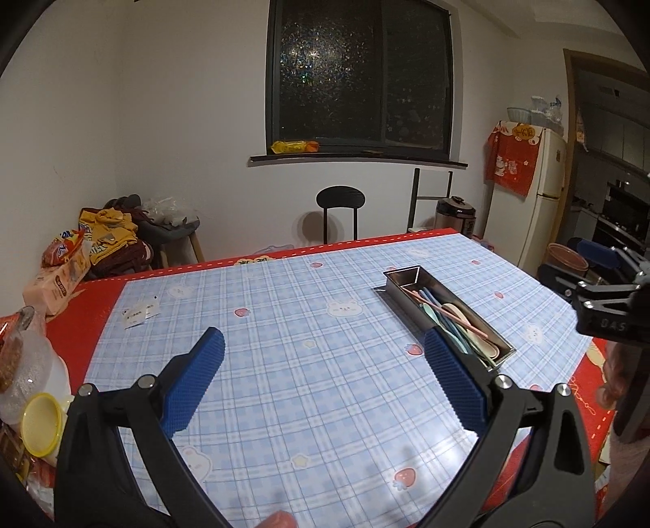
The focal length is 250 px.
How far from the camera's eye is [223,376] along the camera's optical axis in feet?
1.013

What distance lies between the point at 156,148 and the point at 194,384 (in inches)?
52.33

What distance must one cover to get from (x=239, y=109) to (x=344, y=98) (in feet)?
2.095

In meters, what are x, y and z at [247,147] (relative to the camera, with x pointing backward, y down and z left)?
(-1.138, -0.575, 0.397)

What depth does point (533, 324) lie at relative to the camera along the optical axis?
15.04 inches

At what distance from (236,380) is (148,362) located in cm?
16.1

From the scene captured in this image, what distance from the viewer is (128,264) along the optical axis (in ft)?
2.075

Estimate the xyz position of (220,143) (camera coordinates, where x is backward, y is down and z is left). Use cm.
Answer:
(-108.0, -58.3, 52.3)

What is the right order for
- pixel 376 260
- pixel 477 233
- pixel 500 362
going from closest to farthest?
pixel 500 362, pixel 376 260, pixel 477 233

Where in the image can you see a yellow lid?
[41, 423]

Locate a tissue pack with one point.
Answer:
(57,284)

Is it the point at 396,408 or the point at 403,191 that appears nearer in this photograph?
the point at 396,408

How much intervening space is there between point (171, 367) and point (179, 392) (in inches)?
0.44

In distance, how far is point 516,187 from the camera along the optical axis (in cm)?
142.0

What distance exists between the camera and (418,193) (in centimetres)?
161.8

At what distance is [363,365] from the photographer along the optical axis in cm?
34.1

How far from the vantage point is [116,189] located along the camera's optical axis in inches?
36.64

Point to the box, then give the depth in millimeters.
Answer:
(410, 278), 523 millimeters

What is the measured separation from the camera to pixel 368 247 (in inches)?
27.33

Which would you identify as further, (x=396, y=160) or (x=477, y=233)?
(x=477, y=233)
